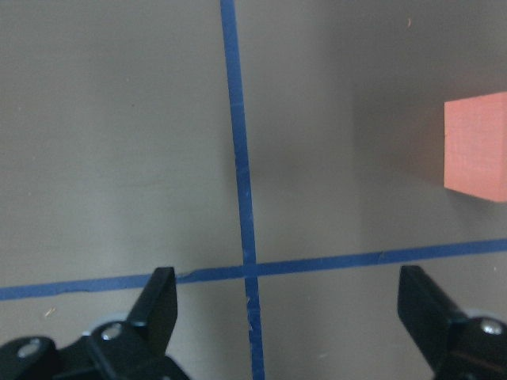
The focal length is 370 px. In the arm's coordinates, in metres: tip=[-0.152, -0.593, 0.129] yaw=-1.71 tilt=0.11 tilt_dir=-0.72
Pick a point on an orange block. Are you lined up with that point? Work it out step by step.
Orange block: at (476, 120)
Spot straight below the gripper: (269, 222)
Error right in the image ≈ 0.130 m
Error up in the image ≈ 0.070 m
Image right, in the arm's axes = (cos(yaw), sin(yaw)) = (cos(-1.71), sin(-1.71)) = (-0.139, -0.990)
Image up, in the arm's axes = (-sin(yaw), cos(yaw)) = (0.990, -0.139)
Move = error right × image right + error up × image up = 0.130 × (-0.139, -0.990) + 0.070 × (0.990, -0.139) = (0.051, -0.138) m
New position = tip + move = (-0.152, -0.593) + (0.051, -0.138) = (-0.101, -0.731) m
Length of the move = √(0.051² + (-0.138)²) = 0.147 m
Lined up (within 0.02 m)? 0.147 ≥ 0.02, so no
